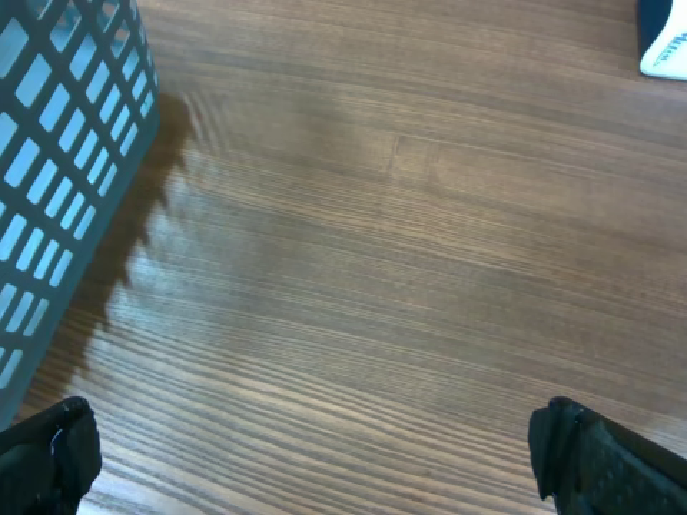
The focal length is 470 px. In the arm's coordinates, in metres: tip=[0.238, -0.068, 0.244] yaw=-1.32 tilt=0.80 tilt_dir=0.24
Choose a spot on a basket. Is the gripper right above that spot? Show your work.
Basket: pixel (10, 85)
Going straight down, the gripper lands at: (315, 423)
Offset right in the picture ≈ -0.147 m
Offset up in the picture ≈ 0.150 m
Picture right, in the arm's axes = (cos(yaw), sin(yaw)) = (cos(-1.32), sin(-1.32)) = (0.248, -0.969)
Picture up, in the arm's axes = (-sin(yaw), cos(yaw)) = (0.969, 0.248)
Move = offset right * picture right + offset up * picture up = -0.147 * (0.248, -0.969) + 0.150 * (0.969, 0.248) = (0.109, 0.180) m
New position = tip + move = (0.238, -0.068) + (0.109, 0.180) = (0.347, 0.112) m
Length of the move = sqrt(0.109^2 + 0.180^2) = 0.210 m
Lined up (within 0.02 m)? 0.210 >= 0.02, so no
